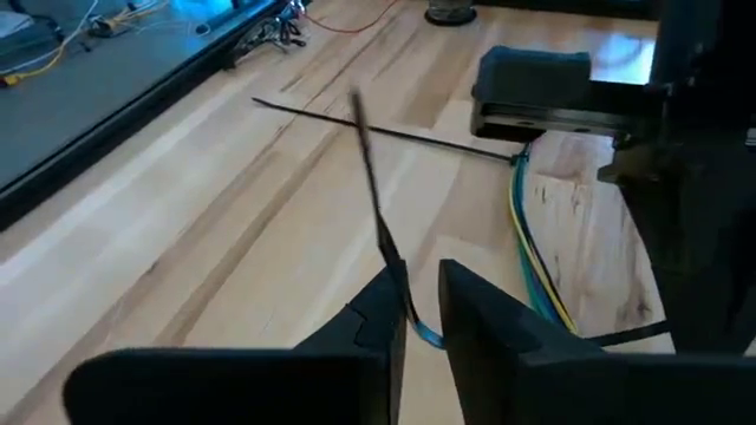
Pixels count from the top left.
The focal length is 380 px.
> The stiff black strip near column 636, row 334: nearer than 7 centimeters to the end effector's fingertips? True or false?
false
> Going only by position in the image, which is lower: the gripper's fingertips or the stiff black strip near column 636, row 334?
the stiff black strip near column 636, row 334
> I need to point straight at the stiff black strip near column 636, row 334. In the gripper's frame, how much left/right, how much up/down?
13.1 centimeters right, then 7.8 centimeters down
